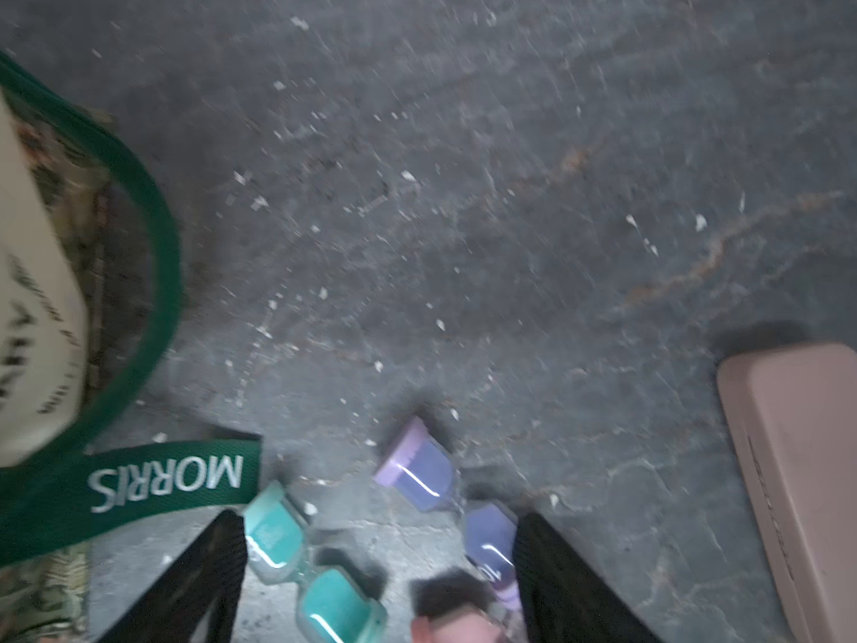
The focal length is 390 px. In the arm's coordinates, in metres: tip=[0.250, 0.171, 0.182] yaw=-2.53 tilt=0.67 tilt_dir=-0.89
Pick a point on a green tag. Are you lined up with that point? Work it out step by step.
Green tag: at (169, 478)
Where the gripper would land, going straight down: (402, 452)
Offset right in the picture: about -0.138 m
Offset up in the picture: about -0.017 m
Picture right, in the arm's axes = (cos(yaw), sin(yaw)) = (cos(-2.53), sin(-2.53)) = (-0.819, -0.574)
Picture up, in the arm's axes = (-sin(yaw), cos(yaw)) = (0.574, -0.819)
Move = offset right * picture right + offset up * picture up = -0.138 * (-0.819, -0.574) + (-0.017) * (0.574, -0.819) = (0.103, 0.093) m
Goal = tip + move = (0.250, 0.171) + (0.103, 0.093) = (0.353, 0.264) m
Length of the move = sqrt(0.103^2 + 0.093^2) = 0.139 m
Lined up (within 0.02 m)? 0.139 >= 0.02, so no
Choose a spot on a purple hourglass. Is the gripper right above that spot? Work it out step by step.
Purple hourglass: at (421, 478)
Where the gripper would land, going straight down: (402, 452)
Offset right in the picture: about 0.010 m
Offset up in the picture: about -0.015 m
Picture right, in the arm's axes = (cos(yaw), sin(yaw)) = (cos(-2.53), sin(-2.53)) = (-0.819, -0.574)
Picture up, in the arm's axes = (-sin(yaw), cos(yaw)) = (0.574, -0.819)
Move = offset right * picture right + offset up * picture up = 0.010 * (-0.819, -0.574) + (-0.015) * (0.574, -0.819) = (-0.017, 0.007) m
Goal = tip + move = (0.250, 0.171) + (-0.017, 0.007) = (0.233, 0.178) m
Length of the move = sqrt((-0.017)^2 + 0.007^2) = 0.018 m
Lined up (within 0.02 m)? 0.018 < 0.02, so yes
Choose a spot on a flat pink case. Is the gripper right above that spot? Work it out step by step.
Flat pink case: at (823, 487)
Where the gripper would land, going straight down: (402, 452)
Offset right in the picture: about 0.236 m
Offset up in the picture: about -0.017 m
Picture right, in the arm's axes = (cos(yaw), sin(yaw)) = (cos(-2.53), sin(-2.53)) = (-0.819, -0.574)
Picture up, in the arm's axes = (-sin(yaw), cos(yaw)) = (0.574, -0.819)
Move = offset right * picture right + offset up * picture up = 0.236 * (-0.819, -0.574) + (-0.017) * (0.574, -0.819) = (-0.203, -0.122) m
Goal = tip + move = (0.250, 0.171) + (-0.203, -0.122) = (0.047, 0.049) m
Length of the move = sqrt((-0.203)^2 + (-0.122)^2) = 0.237 m
Lined up (within 0.02 m)? 0.237 >= 0.02, so no
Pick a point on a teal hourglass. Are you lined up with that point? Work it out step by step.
Teal hourglass: at (310, 579)
Where the gripper would land, going straight down: (402, 452)
Offset right in the picture: about -0.060 m
Offset up in the picture: about -0.078 m
Picture right, in the arm's axes = (cos(yaw), sin(yaw)) = (cos(-2.53), sin(-2.53)) = (-0.819, -0.574)
Picture up, in the arm's axes = (-sin(yaw), cos(yaw)) = (0.574, -0.819)
Move = offset right * picture right + offset up * picture up = -0.060 * (-0.819, -0.574) + (-0.078) * (0.574, -0.819) = (0.004, 0.098) m
Goal = tip + move = (0.250, 0.171) + (0.004, 0.098) = (0.254, 0.269) m
Length of the move = sqrt(0.004^2 + 0.098^2) = 0.098 m
Lined up (within 0.02 m)? 0.098 >= 0.02, so no
